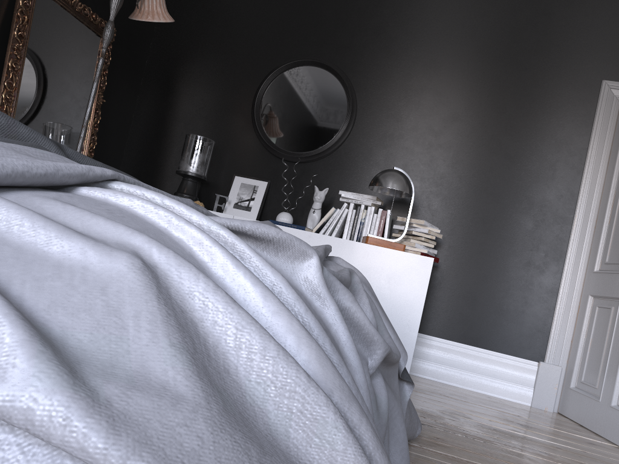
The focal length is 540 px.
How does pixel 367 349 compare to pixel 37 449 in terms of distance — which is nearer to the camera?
pixel 37 449

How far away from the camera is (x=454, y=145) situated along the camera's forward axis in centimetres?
430

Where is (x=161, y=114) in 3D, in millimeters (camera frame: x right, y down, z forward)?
(-1358, -1174, 4905)

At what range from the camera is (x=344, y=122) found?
14.7 feet

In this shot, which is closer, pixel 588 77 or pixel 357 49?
pixel 588 77

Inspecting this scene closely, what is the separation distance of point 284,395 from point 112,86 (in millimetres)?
4546

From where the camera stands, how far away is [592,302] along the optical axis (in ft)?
12.7

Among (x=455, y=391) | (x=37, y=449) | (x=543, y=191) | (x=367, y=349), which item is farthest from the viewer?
(x=543, y=191)

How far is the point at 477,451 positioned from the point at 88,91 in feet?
12.3

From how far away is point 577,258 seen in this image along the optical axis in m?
4.02

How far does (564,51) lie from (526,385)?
2.59 m

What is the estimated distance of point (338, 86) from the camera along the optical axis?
453cm

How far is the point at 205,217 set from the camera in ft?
3.02

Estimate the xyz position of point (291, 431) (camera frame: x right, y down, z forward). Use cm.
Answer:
(-2, 23, 64)

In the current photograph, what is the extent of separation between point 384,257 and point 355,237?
0.42 meters

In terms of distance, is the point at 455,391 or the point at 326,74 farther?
the point at 326,74

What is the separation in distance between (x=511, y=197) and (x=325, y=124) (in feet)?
5.31

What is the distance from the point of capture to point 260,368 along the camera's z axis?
64 cm

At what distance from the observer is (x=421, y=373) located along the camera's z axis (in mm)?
4150

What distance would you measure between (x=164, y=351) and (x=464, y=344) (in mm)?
3895

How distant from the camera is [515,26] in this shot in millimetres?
4289

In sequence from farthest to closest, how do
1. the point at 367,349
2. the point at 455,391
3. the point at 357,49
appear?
the point at 357,49 → the point at 455,391 → the point at 367,349

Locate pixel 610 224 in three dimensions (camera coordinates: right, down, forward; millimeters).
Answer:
(2167, -132, 3862)
